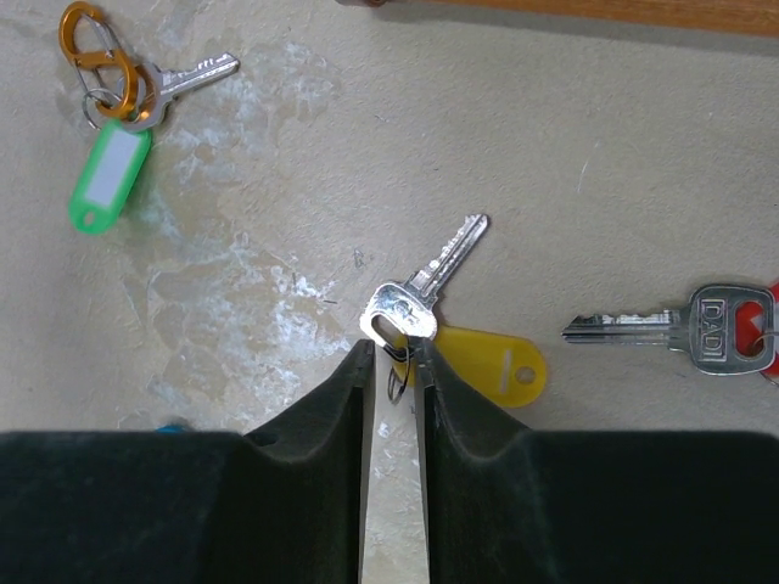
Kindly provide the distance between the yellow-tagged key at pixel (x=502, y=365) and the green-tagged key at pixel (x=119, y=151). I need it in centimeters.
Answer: The yellow-tagged key at pixel (x=502, y=365) and the green-tagged key at pixel (x=119, y=151) are 16.0 centimeters apart.
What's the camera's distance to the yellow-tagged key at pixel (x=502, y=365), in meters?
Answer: Relative to the camera, the yellow-tagged key at pixel (x=502, y=365) sits at a depth of 0.148 meters.
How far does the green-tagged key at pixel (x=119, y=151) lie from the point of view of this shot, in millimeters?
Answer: Seen from the camera, the green-tagged key at pixel (x=119, y=151) lies at a depth of 179 millimeters.
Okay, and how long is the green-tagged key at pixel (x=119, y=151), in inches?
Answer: The longest side of the green-tagged key at pixel (x=119, y=151) is approximately 1.6 inches.
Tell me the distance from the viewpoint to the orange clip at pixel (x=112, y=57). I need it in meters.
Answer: The z-distance from the camera to the orange clip at pixel (x=112, y=57) is 0.174 meters.
